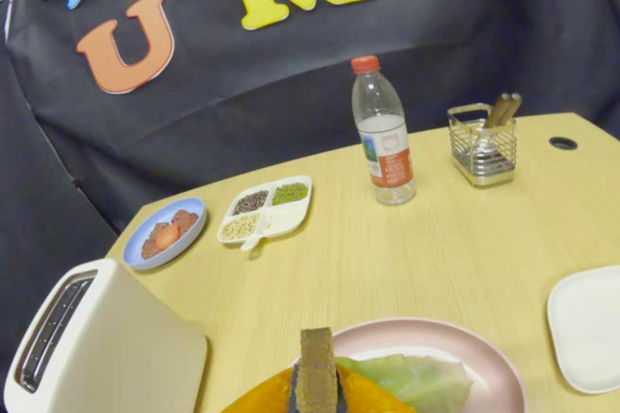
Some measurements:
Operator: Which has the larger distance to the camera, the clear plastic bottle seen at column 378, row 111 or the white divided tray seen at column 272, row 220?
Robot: The white divided tray
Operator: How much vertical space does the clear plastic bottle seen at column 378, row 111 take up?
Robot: 9in
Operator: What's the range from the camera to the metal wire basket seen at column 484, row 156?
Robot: 15in
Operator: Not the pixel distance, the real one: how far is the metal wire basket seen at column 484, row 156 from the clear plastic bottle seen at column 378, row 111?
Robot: 7in
